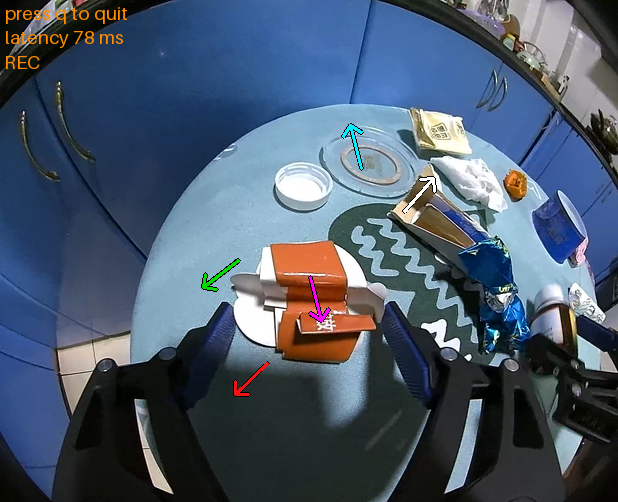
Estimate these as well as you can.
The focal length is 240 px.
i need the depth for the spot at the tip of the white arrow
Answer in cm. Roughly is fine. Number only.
14

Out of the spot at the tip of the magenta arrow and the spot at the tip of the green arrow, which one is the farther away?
spot at the tip of the green arrow

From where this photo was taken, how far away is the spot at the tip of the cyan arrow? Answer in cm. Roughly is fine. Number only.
23

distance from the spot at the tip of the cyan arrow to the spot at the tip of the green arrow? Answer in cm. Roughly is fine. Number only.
22

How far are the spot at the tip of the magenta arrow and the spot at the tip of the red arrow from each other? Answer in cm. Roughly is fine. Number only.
6

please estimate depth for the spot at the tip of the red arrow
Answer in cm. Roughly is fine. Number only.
10

